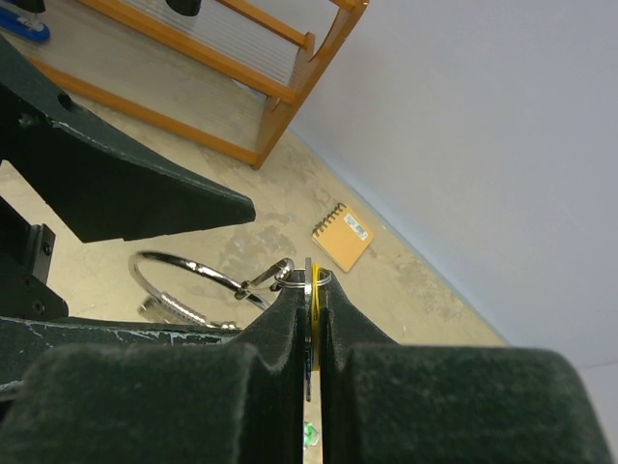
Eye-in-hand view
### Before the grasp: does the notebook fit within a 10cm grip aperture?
Yes

